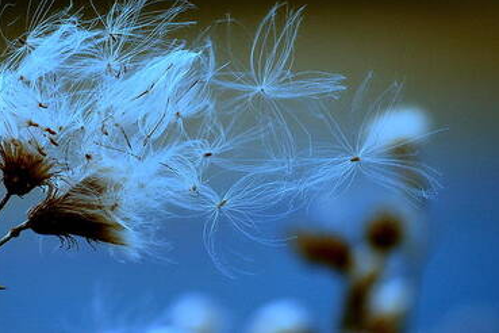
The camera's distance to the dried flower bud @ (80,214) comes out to 20.2 centimeters.
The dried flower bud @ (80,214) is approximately 1.0 centimeters in width.
